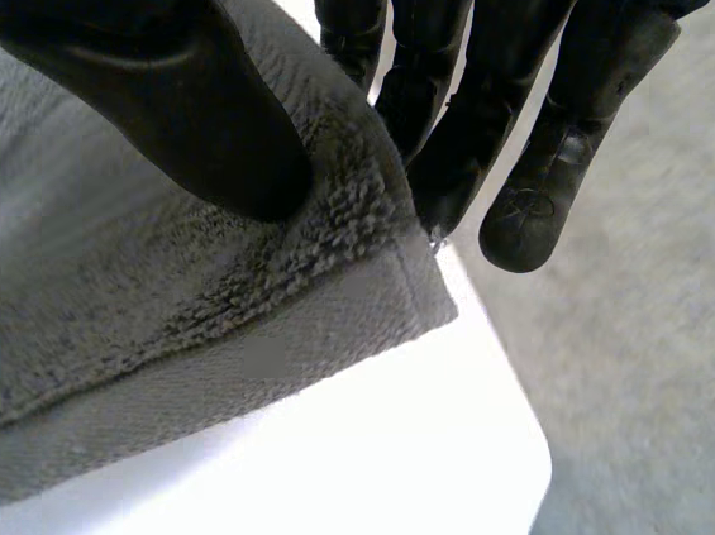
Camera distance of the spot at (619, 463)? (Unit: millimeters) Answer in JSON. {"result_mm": 623}
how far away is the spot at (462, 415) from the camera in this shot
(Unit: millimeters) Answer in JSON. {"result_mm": 559}
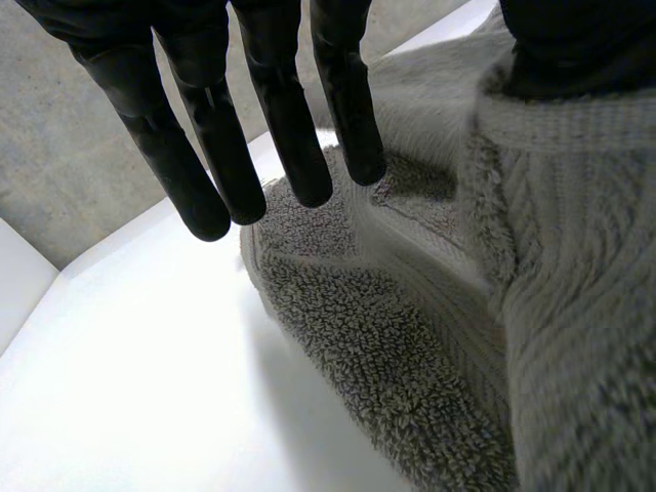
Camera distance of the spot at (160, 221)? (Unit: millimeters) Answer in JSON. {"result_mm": 580}
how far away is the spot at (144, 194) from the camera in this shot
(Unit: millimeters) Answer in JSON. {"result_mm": 664}
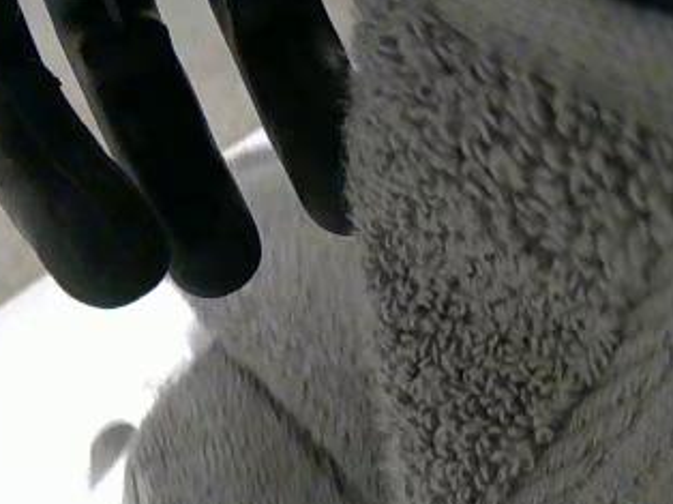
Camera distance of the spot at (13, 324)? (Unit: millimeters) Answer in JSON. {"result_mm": 623}
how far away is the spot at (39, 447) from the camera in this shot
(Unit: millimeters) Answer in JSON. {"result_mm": 444}
